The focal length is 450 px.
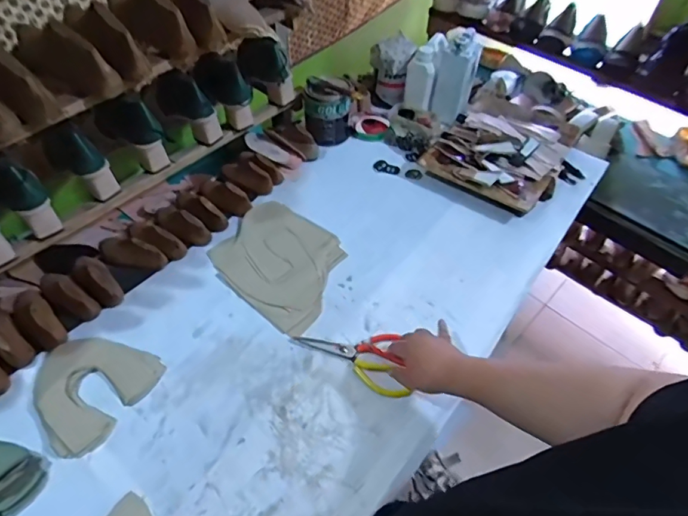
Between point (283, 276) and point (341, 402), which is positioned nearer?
point (341, 402)

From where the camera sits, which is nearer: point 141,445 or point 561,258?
point 141,445

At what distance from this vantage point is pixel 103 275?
2.615 feet

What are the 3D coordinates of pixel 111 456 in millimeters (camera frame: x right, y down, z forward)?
(-337, 287, 648)

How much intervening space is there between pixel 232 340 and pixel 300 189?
399 mm

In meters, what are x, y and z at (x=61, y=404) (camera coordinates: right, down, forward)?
(-0.425, 0.220, 0.673)

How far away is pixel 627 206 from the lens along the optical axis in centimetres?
119.4

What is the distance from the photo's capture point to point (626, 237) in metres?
1.19

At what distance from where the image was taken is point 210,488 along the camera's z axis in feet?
2.04

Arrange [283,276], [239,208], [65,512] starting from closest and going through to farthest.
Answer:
[65,512]
[283,276]
[239,208]

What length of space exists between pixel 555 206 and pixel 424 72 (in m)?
0.45

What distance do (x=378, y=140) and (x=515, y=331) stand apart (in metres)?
0.99

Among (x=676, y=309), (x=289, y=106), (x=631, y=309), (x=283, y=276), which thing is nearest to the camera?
(x=283, y=276)

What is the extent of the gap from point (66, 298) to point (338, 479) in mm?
535

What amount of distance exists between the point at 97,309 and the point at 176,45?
1.541 ft

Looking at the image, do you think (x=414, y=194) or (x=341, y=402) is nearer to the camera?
(x=341, y=402)

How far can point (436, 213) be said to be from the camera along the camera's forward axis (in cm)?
98.9

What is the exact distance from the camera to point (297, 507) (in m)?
0.61

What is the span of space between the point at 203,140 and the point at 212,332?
0.41 meters

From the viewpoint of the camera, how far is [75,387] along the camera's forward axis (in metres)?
0.69

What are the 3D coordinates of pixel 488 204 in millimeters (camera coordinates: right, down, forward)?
(304, -113, 967)

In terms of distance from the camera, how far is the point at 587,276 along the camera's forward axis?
150.0 cm

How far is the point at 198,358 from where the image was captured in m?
0.75
